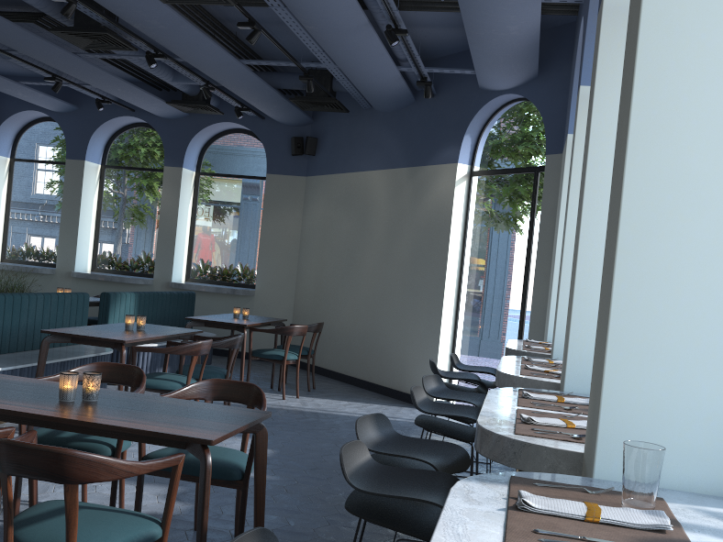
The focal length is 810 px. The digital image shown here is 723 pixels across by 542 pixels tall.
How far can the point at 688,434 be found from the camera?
1.83 m

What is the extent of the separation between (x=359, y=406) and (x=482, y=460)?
7.36ft

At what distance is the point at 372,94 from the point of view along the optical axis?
9.05m

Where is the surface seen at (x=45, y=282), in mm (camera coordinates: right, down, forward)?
(-4824, 182, 12339)

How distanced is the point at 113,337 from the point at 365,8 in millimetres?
3731

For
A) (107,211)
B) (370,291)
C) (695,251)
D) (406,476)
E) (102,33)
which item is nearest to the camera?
(695,251)

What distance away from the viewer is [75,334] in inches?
234

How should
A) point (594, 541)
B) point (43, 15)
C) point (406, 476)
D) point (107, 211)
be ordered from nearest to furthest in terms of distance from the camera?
point (594, 541)
point (406, 476)
point (43, 15)
point (107, 211)

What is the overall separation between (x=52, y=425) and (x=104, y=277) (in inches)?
352

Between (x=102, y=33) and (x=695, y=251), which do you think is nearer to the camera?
(x=695, y=251)

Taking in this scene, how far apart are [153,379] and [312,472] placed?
1.40 meters

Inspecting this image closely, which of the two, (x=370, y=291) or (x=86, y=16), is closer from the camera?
(x=86, y=16)

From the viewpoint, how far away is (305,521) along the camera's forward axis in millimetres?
4520

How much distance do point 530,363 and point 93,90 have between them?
29.3ft

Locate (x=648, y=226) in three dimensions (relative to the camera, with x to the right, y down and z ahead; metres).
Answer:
(0.65, -0.10, 1.86)

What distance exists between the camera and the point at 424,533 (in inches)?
95.5

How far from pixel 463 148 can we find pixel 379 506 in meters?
6.63

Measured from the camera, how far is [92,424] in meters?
3.04

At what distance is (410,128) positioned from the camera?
954cm

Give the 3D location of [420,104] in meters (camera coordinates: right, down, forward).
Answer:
(0.68, -1.92, 9.41)

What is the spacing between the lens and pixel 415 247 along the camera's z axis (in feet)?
30.4

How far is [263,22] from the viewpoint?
849cm

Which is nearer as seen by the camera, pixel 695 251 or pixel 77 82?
pixel 695 251
